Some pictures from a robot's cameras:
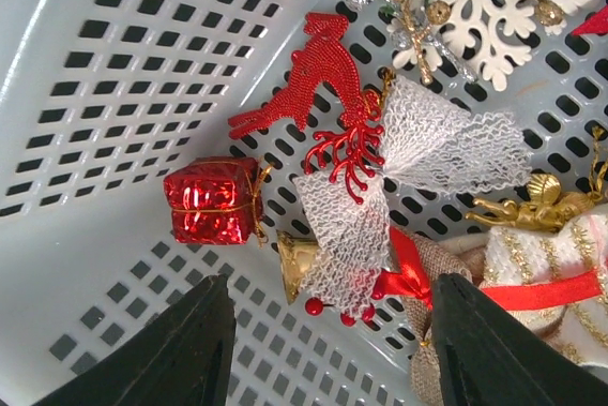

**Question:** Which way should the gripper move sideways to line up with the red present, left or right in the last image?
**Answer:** left

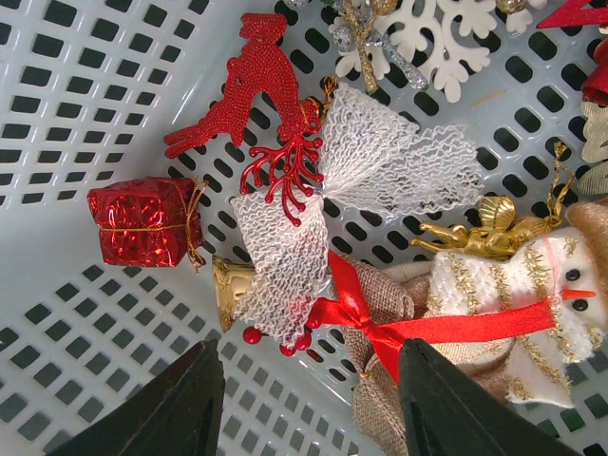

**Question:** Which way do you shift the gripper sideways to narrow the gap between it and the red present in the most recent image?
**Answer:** left

